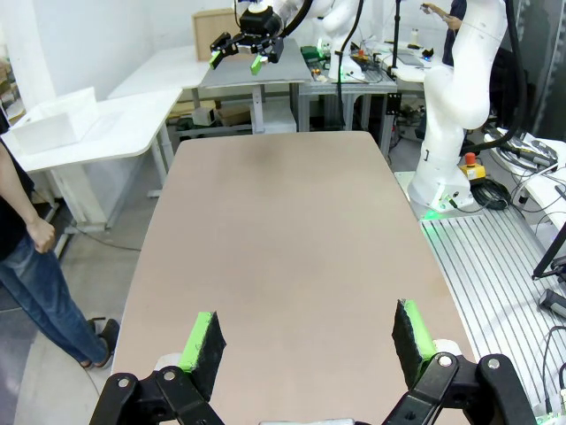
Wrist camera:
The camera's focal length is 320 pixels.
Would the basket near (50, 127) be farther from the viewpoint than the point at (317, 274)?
Yes

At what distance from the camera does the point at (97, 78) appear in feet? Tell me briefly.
The point at (97, 78) sits 6.0 ft from the camera.

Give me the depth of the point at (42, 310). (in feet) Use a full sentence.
From where the picture was taken, the point at (42, 310) is about 3.3 ft away.

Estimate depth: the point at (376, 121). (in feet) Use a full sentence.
The z-distance from the camera to the point at (376, 121) is 7.9 ft.

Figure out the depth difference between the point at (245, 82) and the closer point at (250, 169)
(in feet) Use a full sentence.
The point at (245, 82) is farther from the camera than the point at (250, 169) by 2.7 ft.

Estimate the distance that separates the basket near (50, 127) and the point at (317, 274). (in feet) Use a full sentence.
From the basket near (50, 127) to the point at (317, 274) it is 3.8 ft.

